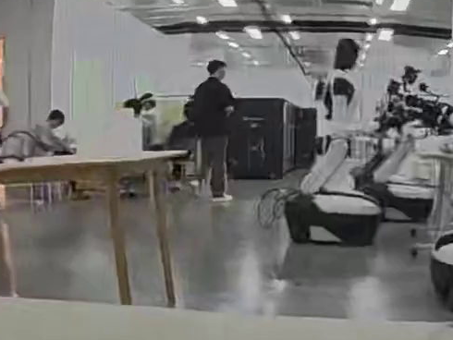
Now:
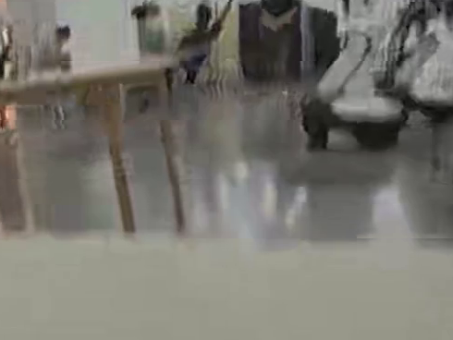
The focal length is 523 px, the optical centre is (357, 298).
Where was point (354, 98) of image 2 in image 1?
[335, 195]
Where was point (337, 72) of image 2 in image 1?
[319, 170]
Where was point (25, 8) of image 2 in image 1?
[21, 91]
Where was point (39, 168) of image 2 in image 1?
[24, 250]
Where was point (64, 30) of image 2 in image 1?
[58, 114]
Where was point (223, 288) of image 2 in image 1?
out of view
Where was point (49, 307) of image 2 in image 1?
out of view
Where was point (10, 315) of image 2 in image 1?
out of view
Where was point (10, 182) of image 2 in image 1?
out of view
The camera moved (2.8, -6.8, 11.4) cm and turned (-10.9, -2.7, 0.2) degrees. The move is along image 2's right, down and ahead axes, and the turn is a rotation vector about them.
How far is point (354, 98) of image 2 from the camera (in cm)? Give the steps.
In image 1: (335, 195)
Lens distortion: too large to triangulate
Depth ≈ 359.3 cm
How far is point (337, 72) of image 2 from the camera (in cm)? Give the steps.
In image 1: (319, 170)
Lens distortion: too large to triangulate
Depth ≈ 349.8 cm
